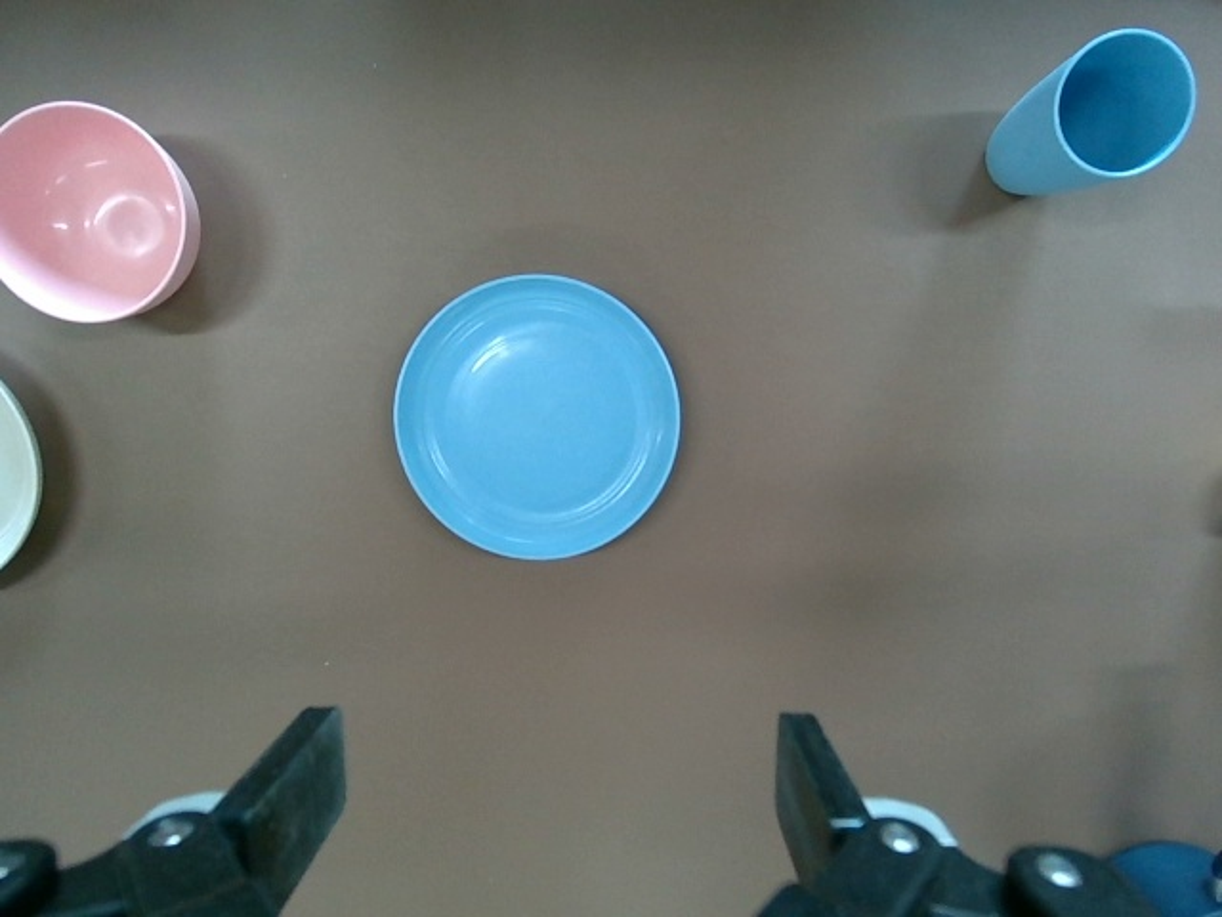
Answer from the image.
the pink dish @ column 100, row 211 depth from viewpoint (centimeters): 50.2
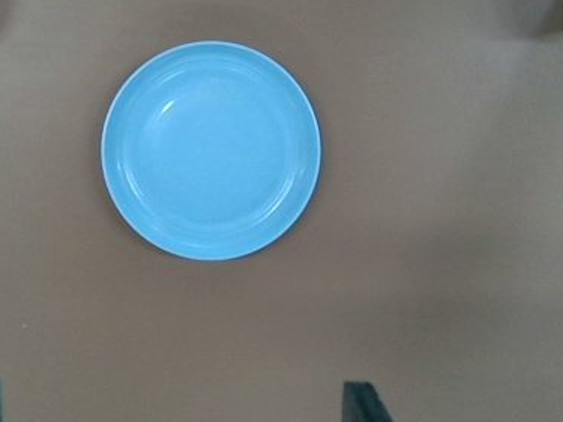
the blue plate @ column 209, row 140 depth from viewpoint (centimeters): 54.7
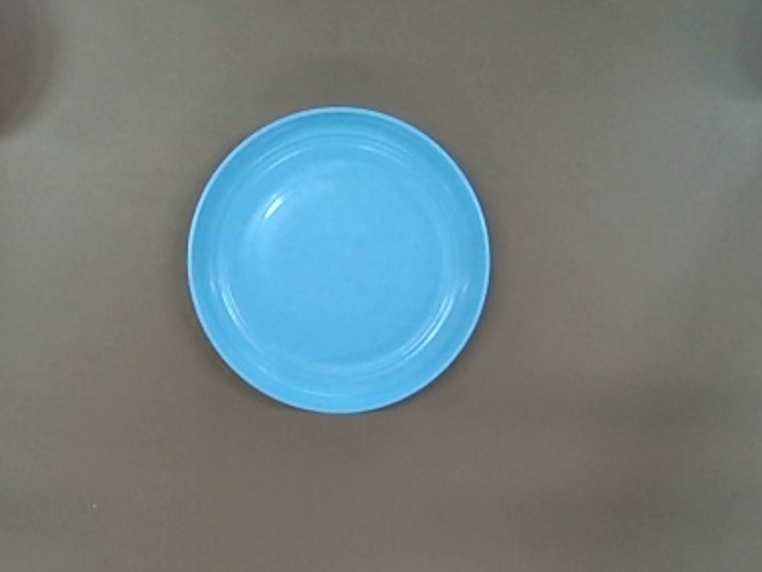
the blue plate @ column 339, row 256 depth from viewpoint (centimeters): 52.3
